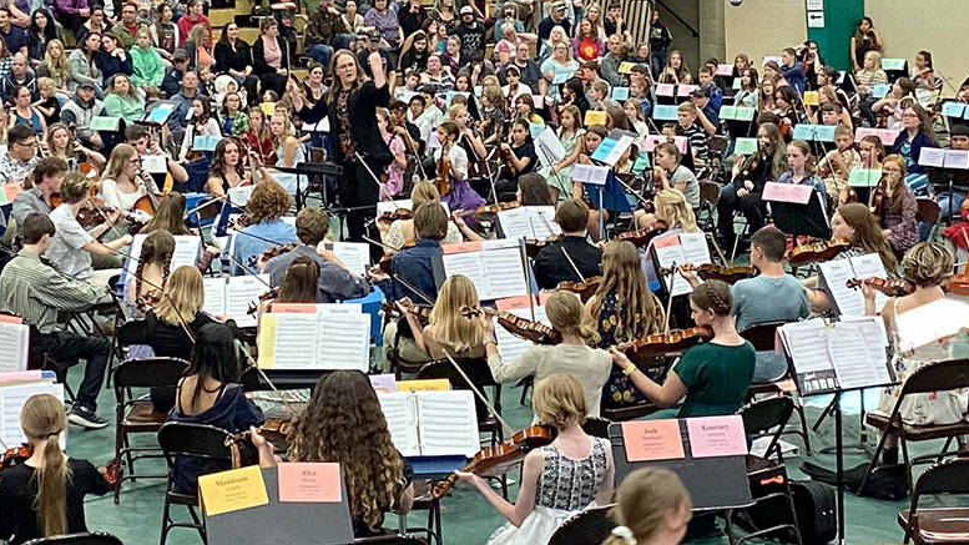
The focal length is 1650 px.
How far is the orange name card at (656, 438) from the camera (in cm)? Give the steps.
Endpoints: (623, 441), (682, 441)
Real size ≈ 22.7 cm
Size in pixels = 682 − 623 = 59 px
Depth = focal length × real size / size in pixels = 1650 × 22.7 / 59 = 634.8 cm
